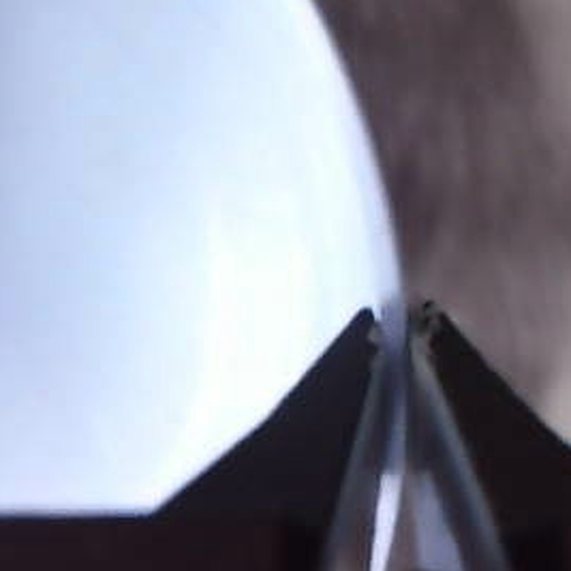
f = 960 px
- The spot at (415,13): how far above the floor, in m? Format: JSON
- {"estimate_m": 0.000}
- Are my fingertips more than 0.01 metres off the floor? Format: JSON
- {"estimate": true}
